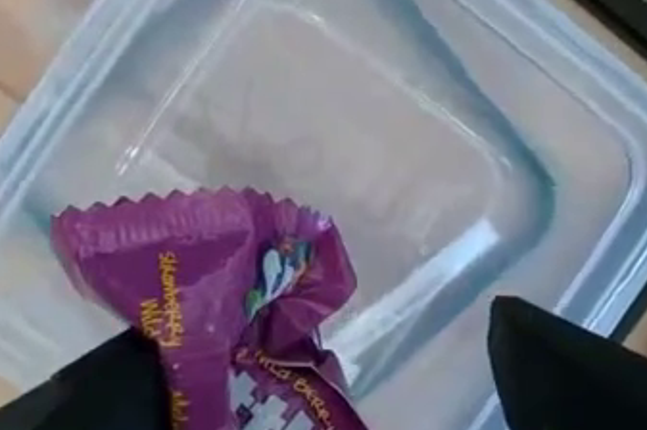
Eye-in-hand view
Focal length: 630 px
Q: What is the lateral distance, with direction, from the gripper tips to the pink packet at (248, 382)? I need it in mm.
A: Left: 17mm
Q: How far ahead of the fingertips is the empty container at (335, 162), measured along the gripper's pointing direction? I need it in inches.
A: 5in
